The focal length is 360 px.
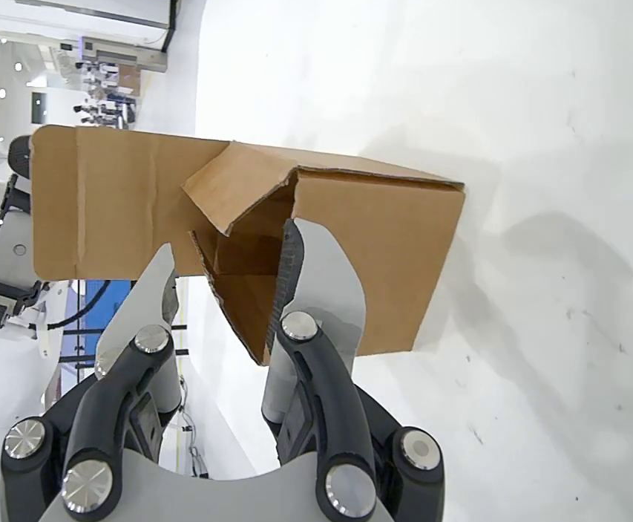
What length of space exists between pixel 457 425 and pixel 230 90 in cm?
40.3

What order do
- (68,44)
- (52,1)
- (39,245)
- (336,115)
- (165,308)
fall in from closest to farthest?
(165,308), (39,245), (336,115), (52,1), (68,44)

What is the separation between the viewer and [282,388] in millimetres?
89

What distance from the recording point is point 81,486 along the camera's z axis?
0.050m

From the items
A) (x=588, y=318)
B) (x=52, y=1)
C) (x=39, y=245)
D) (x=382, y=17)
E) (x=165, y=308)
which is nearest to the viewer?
(x=165, y=308)

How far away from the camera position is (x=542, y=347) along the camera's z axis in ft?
0.466

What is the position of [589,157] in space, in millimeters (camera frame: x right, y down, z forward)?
(86, -32, 128)

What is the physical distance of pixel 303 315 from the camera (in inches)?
3.36

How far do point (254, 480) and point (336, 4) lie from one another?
27.6cm

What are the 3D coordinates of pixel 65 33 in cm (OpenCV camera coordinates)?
(-259.3, -238.7, 310.4)

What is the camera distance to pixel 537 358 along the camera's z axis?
14.3 centimetres

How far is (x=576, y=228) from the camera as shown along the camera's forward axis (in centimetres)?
13.2

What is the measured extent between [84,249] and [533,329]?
20.2 cm

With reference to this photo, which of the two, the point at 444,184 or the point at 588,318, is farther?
the point at 444,184

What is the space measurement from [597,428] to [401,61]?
0.175 metres

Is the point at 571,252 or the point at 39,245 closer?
the point at 571,252

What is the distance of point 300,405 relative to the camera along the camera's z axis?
0.263 feet

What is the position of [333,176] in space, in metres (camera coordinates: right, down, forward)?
(0.004, -0.029, 0.130)

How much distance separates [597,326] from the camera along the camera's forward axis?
12.8 cm

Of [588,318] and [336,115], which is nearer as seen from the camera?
[588,318]

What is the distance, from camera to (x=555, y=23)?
0.133 metres

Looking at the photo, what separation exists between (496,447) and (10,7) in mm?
4624

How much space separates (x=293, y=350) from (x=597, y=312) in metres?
0.104
